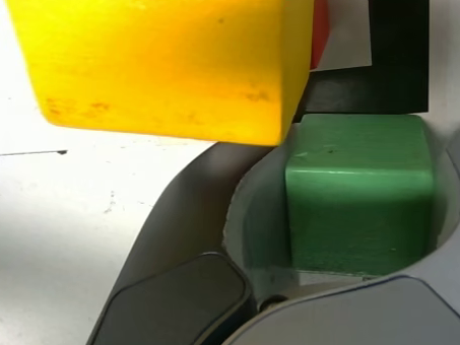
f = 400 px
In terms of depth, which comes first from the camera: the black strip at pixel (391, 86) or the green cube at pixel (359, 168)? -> green cube
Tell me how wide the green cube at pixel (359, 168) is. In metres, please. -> 0.039
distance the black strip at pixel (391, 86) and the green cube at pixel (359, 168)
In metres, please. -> 0.043
